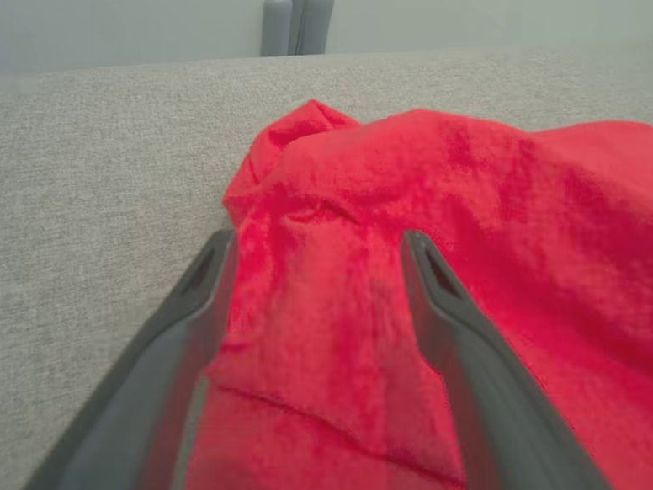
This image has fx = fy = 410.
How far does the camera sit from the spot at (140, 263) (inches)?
around 5.8 in
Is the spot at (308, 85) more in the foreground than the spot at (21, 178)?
nope
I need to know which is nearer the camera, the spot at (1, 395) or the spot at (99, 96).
the spot at (1, 395)
